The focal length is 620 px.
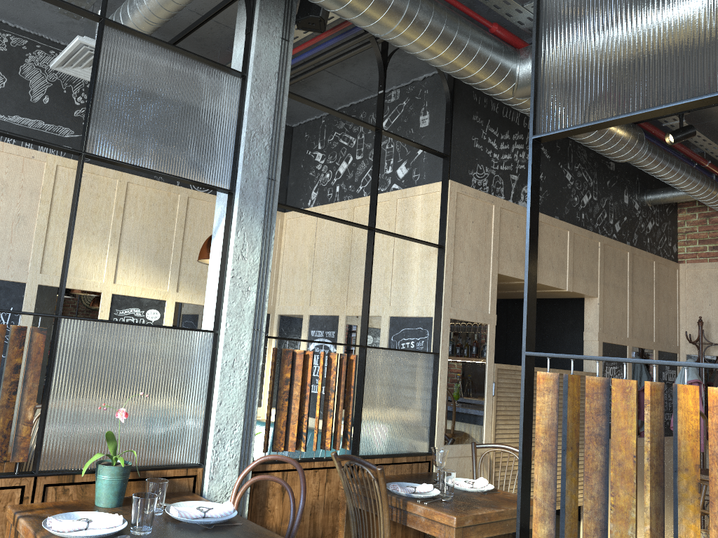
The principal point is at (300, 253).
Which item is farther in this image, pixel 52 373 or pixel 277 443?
pixel 277 443

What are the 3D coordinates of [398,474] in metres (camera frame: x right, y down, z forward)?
(0.56, 1.25, 3.50)

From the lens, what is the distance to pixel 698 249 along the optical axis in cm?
597

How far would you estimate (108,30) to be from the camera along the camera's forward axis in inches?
104

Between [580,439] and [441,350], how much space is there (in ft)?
5.86

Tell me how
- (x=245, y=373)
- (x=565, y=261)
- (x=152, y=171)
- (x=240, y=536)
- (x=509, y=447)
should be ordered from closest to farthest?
(x=240, y=536) < (x=152, y=171) < (x=245, y=373) < (x=509, y=447) < (x=565, y=261)

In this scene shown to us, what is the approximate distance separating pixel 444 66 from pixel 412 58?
35.2 inches

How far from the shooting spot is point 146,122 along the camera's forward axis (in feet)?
8.93

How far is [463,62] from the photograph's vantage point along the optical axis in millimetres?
3200

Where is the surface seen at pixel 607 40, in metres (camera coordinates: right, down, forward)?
(0.89, -0.62, 1.79)

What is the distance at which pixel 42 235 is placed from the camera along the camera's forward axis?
4.08 meters

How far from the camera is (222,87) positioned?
298cm

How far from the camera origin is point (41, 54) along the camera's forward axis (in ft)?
13.7

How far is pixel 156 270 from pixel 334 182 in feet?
5.03

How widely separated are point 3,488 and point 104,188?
8.25ft

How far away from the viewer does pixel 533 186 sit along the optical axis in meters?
1.90

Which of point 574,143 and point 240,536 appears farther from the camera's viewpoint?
point 574,143

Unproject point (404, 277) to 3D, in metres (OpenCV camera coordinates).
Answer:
(0.70, 0.16, 4.12)

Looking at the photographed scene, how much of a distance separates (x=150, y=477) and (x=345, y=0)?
2215 millimetres

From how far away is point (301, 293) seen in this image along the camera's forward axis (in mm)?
4974

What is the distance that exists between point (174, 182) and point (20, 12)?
59.4 inches

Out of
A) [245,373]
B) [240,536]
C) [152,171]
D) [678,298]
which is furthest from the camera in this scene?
[678,298]

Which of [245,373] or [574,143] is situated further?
[574,143]
